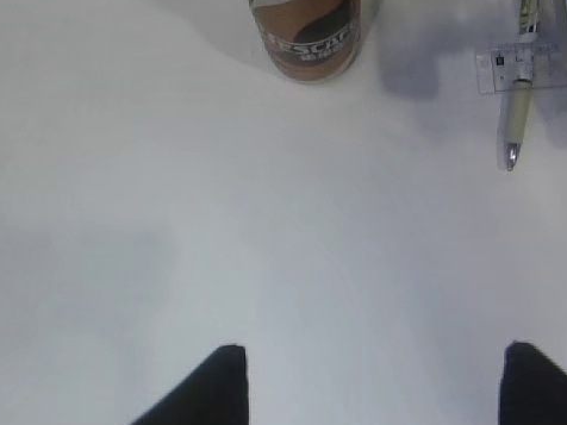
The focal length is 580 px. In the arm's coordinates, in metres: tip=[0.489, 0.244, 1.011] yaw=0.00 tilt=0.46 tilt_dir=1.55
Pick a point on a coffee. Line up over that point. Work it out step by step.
Coffee: pixel (305, 14)
Spot straight below the gripper: (363, 320)
Gap right in the picture ≈ -0.030 m
Gap up in the picture ≈ 0.147 m
Picture right, in the arm's axes = (cos(yaw), sin(yaw)) = (cos(0.00), sin(0.00)) = (1.000, 0.000)
Picture up, in the arm's axes = (-sin(yaw), cos(yaw)) = (0.000, 1.000)
Move = gap right × picture right + gap up × picture up = -0.030 × (1.000, 0.000) + 0.147 × (0.000, 1.000) = (-0.030, 0.147) m
Target = tip + move = (0.489, 0.244) + (-0.030, 0.147) = (0.459, 0.391) m
Distance to move = √((-0.030)² + 0.147²) = 0.150 m
Lined up before the move (within 0.02 m)? 0.150 ≥ 0.02, so no
